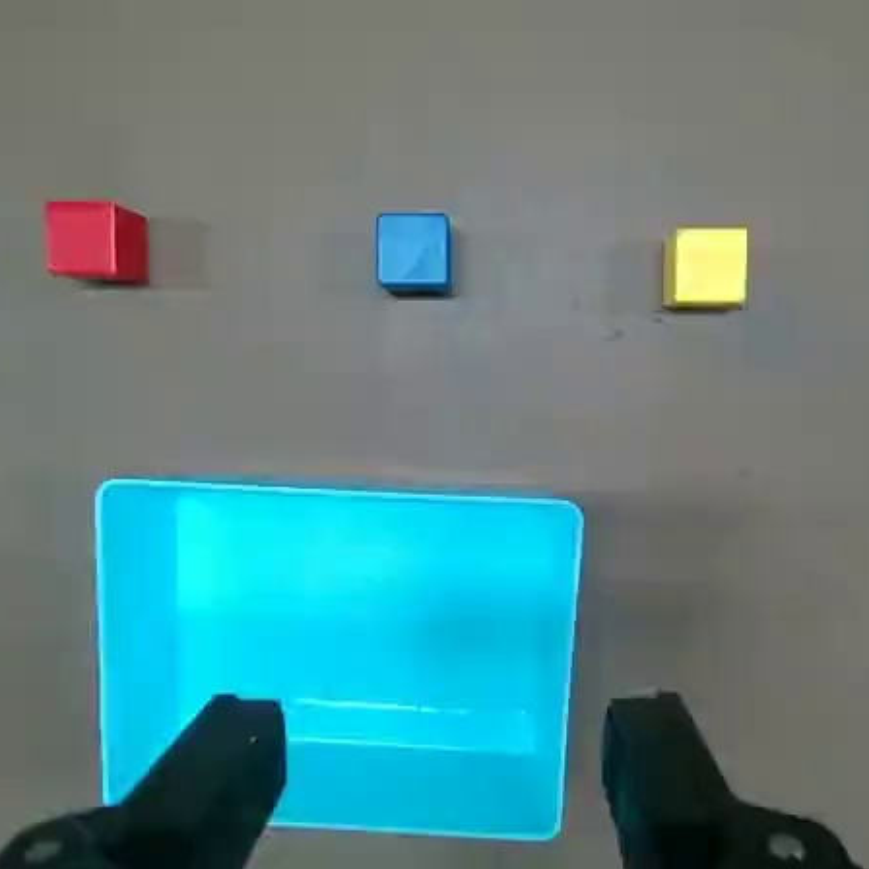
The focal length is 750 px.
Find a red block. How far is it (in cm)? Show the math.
Location: (97, 241)
Endpoints: (96, 200), (96, 282)
Size in pixels = 282 - 200 = 82 px
Physical size ≈ 5.5 cm
Distance from the camera = focal length · physical size / size in pixels = 750 · 5.5 / 82 = 50.3 cm
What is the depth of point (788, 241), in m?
0.559
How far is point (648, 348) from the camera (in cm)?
57.1
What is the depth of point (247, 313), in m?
0.569
